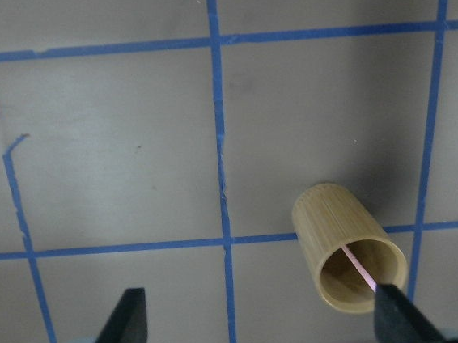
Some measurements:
TCP approach offset of the cylinder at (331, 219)	22.2 centimetres.
the cylinder side relative to gripper (left/right)	Right.
